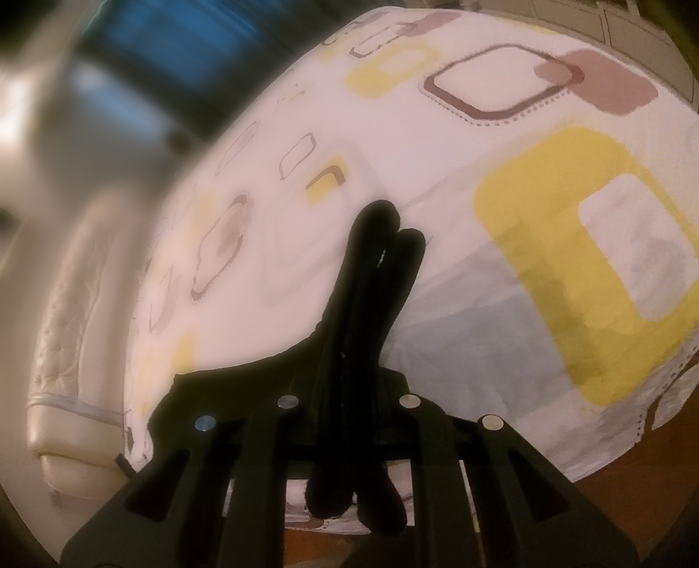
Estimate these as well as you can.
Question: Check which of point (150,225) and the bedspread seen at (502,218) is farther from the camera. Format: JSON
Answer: {"value": "point (150,225)"}

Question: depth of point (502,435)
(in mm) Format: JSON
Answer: {"value_mm": 56}

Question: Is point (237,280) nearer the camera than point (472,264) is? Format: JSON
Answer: {"value": false}

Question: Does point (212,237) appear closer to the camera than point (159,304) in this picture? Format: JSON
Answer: {"value": true}

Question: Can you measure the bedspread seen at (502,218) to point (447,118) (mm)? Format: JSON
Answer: {"value_mm": 167}

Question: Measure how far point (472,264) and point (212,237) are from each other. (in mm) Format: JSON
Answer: {"value_mm": 614}

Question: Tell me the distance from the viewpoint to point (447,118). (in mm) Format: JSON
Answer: {"value_mm": 279}

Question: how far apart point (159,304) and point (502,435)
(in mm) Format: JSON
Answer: {"value_mm": 1028}

